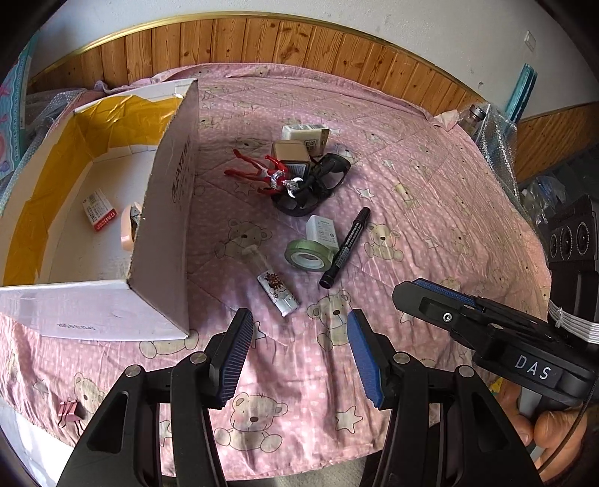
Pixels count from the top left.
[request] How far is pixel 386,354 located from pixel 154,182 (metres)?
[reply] 0.158 metres
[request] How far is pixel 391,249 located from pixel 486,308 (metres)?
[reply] 0.168 metres
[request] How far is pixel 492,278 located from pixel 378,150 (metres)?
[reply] 0.338 metres
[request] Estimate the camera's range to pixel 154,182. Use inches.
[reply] 4.8 inches
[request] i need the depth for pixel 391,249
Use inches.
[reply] 11.3 inches
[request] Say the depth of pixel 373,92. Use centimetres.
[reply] 59.9 centimetres
